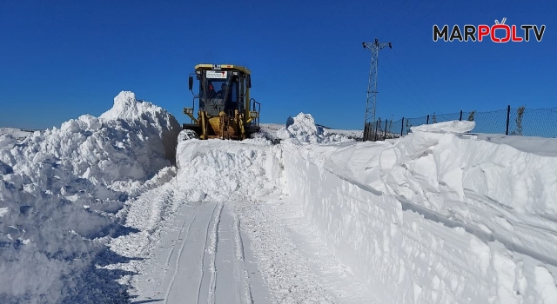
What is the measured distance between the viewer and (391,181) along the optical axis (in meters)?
4.66

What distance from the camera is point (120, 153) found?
48.9 ft

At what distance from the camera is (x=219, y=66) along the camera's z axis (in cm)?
1795

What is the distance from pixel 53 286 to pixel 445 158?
14.8 feet

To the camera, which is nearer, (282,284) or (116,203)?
(282,284)

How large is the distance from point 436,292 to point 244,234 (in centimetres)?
551

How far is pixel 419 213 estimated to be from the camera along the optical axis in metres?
3.72

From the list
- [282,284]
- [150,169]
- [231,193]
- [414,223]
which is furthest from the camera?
[150,169]

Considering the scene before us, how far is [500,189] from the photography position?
2.79m

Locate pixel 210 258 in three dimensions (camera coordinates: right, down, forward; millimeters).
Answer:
(-1090, 1701, 6879)

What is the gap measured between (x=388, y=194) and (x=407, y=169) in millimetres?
415

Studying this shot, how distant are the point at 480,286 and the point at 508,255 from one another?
406 millimetres

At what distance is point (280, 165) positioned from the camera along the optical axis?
14047mm

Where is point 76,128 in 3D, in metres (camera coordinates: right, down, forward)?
(-7.03, -0.83, 14.98)

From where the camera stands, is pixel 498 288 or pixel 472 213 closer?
pixel 498 288

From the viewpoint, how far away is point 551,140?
3.24 m

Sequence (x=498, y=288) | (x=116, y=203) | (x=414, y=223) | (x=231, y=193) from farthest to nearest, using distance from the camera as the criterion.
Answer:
(x=231, y=193) > (x=116, y=203) > (x=414, y=223) > (x=498, y=288)

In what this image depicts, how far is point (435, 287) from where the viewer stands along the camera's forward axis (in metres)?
3.43

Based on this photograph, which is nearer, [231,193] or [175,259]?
[175,259]

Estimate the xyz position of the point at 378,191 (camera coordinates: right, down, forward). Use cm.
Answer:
(115, 46, 498)

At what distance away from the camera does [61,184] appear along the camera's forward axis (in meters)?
10.9

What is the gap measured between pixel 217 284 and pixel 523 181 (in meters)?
4.24

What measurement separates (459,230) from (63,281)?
15.1ft
